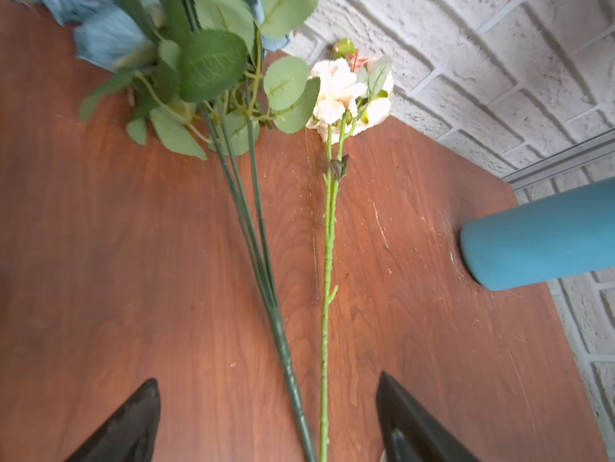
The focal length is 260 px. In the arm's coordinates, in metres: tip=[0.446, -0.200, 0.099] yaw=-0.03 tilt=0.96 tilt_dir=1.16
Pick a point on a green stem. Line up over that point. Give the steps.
Green stem: at (331, 181)
Going straight down, the gripper lands at: (203, 377)
Error right in the image ≈ 0.099 m
Error up in the image ≈ 0.153 m
Image right, in the arm's axes = (cos(yaw), sin(yaw)) = (cos(-0.03), sin(-0.03)) = (1.000, -0.030)
Image up, in the arm's axes = (-sin(yaw), cos(yaw)) = (0.030, 1.000)
Move = error right × image right + error up × image up = 0.099 × (1.000, -0.030) + 0.153 × (0.030, 1.000) = (0.104, 0.150) m
Target = tip + move = (0.446, -0.200) + (0.104, 0.150) = (0.550, -0.050) m
Distance to move = √(0.104² + 0.150²) = 0.183 m
Lined up before the move (within 0.02 m)? 0.183 ≥ 0.02, so no
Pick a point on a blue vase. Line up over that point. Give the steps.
Blue vase: at (554, 251)
Going straight down, the gripper lands at: (203, 377)
Error right in the image ≈ 0.367 m
Error up in the image ≈ 0.113 m
Image right, in the arm's axes = (cos(yaw), sin(yaw)) = (cos(-0.03), sin(-0.03)) = (1.000, -0.030)
Image up, in the arm's axes = (-sin(yaw), cos(yaw)) = (0.030, 1.000)
Move = error right × image right + error up × image up = 0.367 × (1.000, -0.030) + 0.113 × (0.030, 1.000) = (0.370, 0.102) m
Target = tip + move = (0.446, -0.200) + (0.370, 0.102) = (0.816, -0.098) m
Distance to move = √(0.370² + 0.102²) = 0.384 m
Lined up before the move (within 0.02 m)? 0.384 ≥ 0.02, so no
